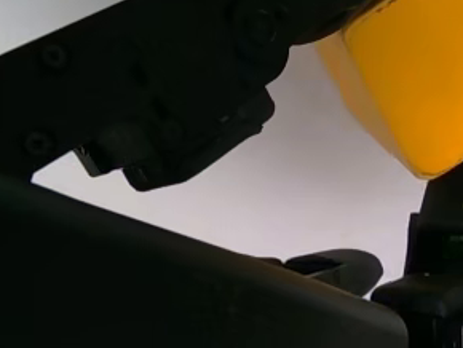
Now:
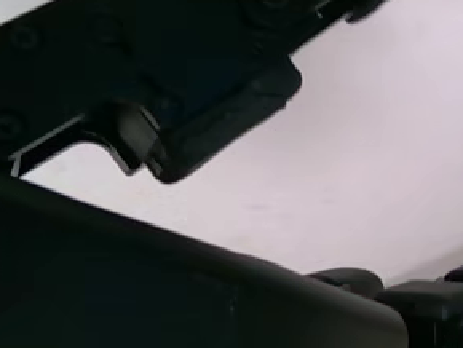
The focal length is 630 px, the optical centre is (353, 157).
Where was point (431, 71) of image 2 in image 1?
out of view
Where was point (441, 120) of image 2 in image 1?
out of view
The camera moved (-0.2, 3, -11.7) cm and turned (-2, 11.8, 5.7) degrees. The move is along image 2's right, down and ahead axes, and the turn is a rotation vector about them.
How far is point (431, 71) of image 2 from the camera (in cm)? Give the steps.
Same point in image 1: out of view, so can't triangulate
Estimated depth: about 48.1 cm
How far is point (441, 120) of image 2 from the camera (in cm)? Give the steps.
Same point in image 1: out of view, so can't triangulate
Estimated depth: about 53.9 cm
